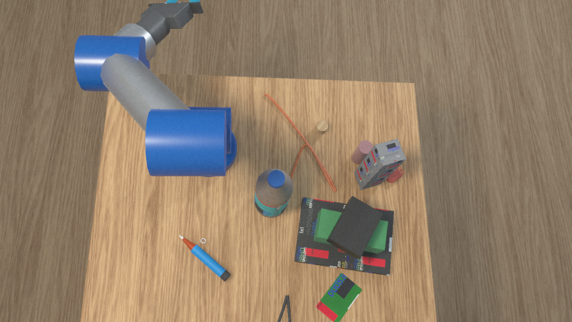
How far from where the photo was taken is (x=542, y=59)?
2.061 m

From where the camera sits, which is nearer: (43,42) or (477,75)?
(43,42)

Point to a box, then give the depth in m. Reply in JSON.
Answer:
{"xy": [379, 163], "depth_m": 0.877}

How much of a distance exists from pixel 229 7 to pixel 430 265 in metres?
1.434

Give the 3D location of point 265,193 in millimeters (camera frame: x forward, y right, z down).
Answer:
(865, -37, 59)

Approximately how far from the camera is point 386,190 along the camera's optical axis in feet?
3.391

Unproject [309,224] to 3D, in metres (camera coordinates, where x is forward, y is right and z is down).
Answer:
(0.983, 0.048, 0.130)

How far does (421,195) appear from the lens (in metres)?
1.037

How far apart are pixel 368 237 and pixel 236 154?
329 mm

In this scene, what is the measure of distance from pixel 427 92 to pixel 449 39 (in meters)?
0.282

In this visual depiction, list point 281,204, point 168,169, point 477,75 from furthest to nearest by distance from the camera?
1. point 477,75
2. point 281,204
3. point 168,169

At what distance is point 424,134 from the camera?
1.903 metres

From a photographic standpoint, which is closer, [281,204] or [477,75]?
[281,204]

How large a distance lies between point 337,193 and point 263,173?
209mm

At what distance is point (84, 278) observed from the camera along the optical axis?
1.628 meters

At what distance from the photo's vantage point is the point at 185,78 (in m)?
1.075

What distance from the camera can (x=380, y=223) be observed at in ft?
3.087

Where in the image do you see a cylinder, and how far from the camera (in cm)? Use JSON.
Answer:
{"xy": [321, 127], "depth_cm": 104.3}

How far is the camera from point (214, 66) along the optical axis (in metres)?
1.916

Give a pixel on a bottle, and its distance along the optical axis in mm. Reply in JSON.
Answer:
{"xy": [272, 192], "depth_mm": 856}
